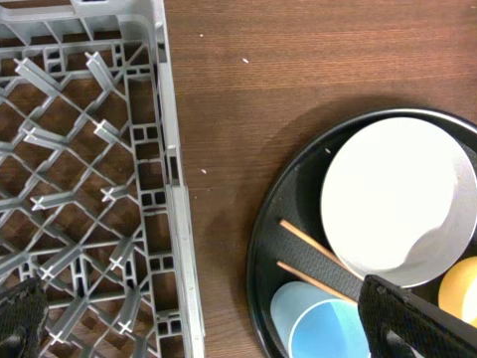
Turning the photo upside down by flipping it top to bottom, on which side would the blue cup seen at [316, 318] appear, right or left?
right
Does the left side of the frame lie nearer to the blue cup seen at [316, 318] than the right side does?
no
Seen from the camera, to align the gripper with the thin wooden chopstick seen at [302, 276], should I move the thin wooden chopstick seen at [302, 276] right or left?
left
